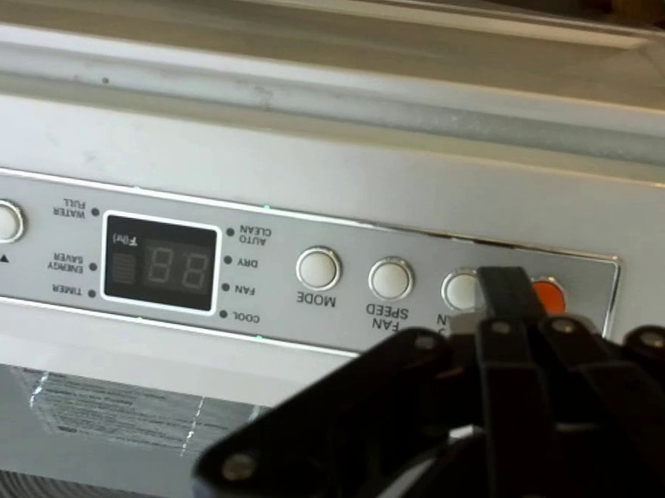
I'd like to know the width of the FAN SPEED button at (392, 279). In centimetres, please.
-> 1.6 cm
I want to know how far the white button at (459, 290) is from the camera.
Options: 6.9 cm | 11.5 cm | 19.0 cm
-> 19.0 cm
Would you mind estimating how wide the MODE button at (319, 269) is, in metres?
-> 0.016 m
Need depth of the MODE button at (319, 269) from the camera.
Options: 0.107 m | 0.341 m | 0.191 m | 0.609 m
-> 0.191 m
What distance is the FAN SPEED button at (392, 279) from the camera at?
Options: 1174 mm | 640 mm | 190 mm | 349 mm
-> 190 mm
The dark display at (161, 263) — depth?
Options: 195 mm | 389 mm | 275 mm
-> 195 mm
